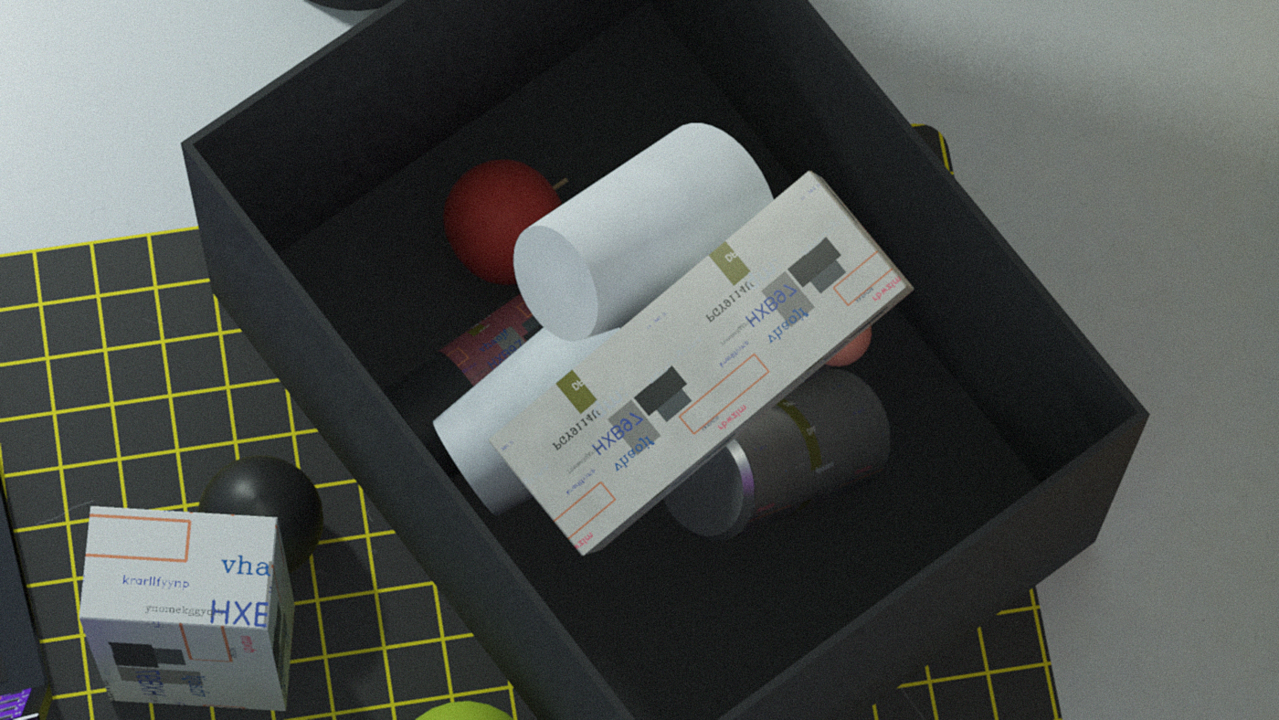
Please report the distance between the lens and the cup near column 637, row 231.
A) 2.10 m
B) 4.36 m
A
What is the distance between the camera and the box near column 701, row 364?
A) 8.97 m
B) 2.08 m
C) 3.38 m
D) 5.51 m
B
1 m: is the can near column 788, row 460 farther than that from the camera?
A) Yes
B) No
A
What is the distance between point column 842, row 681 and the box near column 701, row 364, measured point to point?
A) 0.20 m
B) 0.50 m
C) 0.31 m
A
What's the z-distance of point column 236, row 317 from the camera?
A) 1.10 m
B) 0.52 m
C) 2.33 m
C
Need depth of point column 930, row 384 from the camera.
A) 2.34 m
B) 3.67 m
A
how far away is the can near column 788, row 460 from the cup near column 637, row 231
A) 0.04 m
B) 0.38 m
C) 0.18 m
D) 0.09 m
C
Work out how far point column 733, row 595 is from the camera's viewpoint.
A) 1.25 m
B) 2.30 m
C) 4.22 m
B
